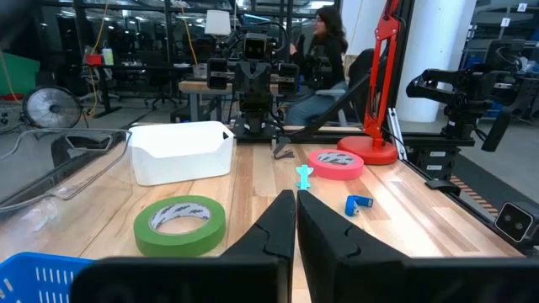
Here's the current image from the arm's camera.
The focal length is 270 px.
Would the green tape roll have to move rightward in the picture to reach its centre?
yes
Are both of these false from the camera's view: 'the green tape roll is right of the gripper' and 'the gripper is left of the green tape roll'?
yes
